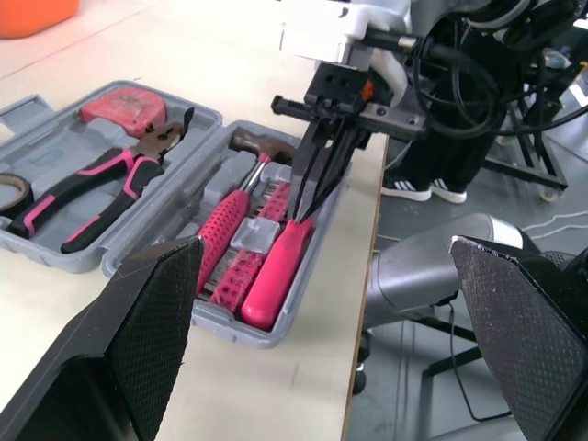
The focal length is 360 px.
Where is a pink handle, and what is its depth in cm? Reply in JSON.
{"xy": [262, 305], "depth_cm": 21.1}
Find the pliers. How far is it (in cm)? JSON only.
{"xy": [140, 161], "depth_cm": 27.9}
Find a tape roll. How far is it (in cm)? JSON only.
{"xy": [21, 202], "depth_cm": 24.2}
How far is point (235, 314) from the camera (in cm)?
21.5
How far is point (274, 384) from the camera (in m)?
0.202
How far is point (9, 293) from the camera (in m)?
0.209
